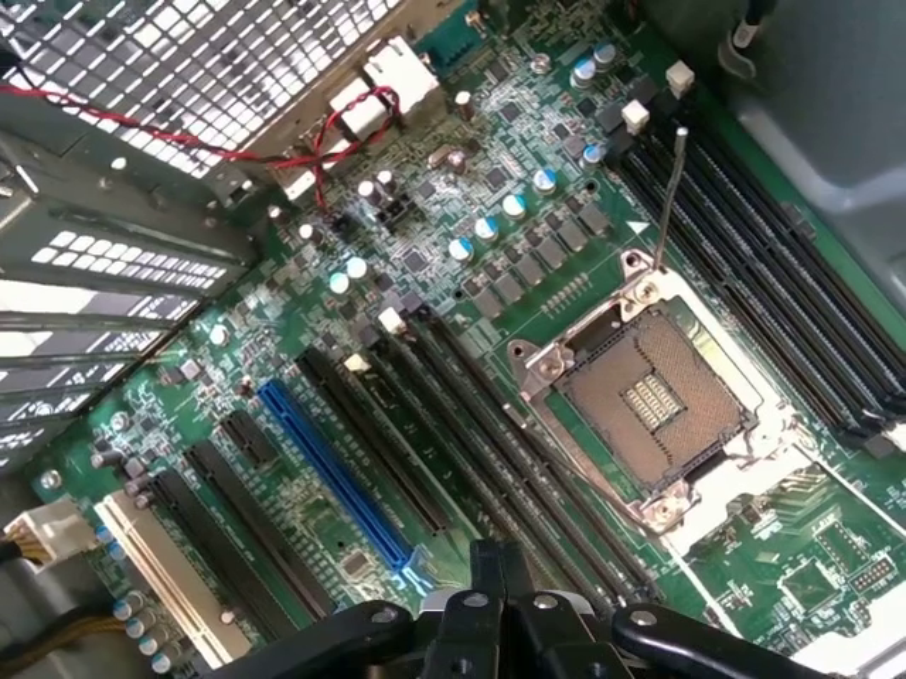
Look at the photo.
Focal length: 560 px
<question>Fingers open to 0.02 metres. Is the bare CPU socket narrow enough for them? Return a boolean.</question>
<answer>false</answer>
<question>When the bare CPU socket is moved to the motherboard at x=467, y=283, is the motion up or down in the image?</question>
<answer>up</answer>
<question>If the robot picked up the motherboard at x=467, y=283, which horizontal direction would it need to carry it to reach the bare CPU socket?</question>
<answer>right</answer>
